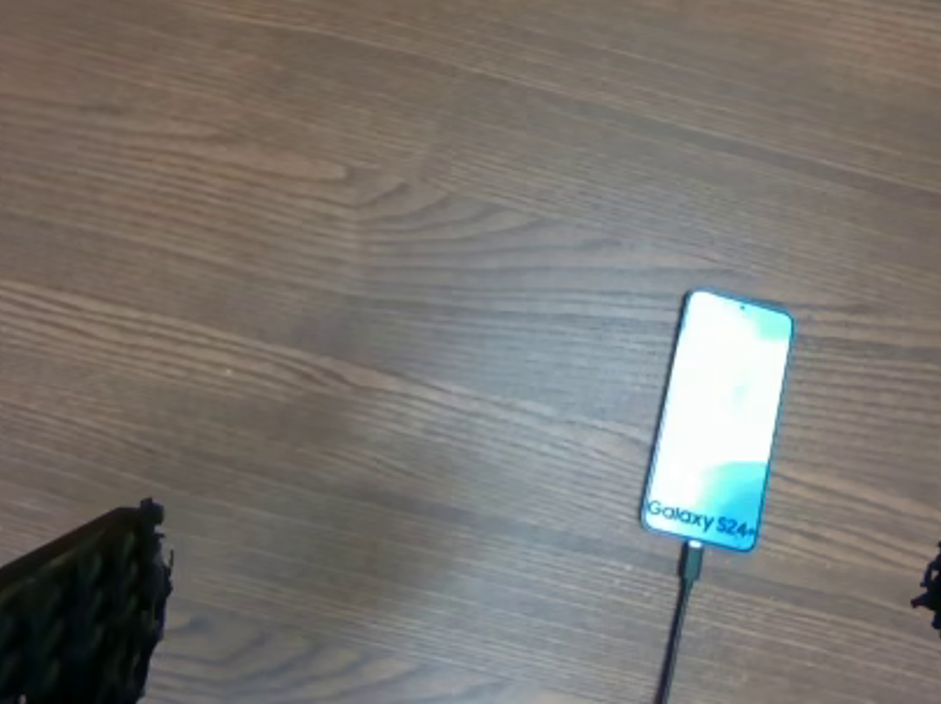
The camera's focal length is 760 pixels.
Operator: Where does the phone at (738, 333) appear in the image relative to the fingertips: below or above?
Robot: above
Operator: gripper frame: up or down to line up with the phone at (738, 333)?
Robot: down
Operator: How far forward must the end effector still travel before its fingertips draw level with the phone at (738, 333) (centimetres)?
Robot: 36.5
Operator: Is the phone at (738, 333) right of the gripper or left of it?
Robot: right
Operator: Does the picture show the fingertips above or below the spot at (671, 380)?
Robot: below
